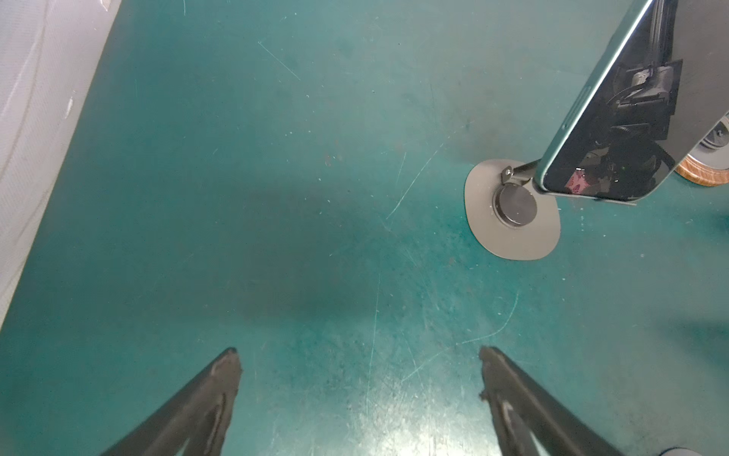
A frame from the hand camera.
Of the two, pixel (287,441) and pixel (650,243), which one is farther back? pixel (650,243)
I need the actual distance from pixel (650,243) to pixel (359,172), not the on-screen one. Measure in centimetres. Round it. 26
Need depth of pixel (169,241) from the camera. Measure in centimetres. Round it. 18
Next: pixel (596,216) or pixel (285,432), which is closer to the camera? pixel (285,432)
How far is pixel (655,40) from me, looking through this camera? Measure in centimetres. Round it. 11
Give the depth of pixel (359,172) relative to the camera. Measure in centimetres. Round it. 21
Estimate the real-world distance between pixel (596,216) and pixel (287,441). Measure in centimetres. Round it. 29
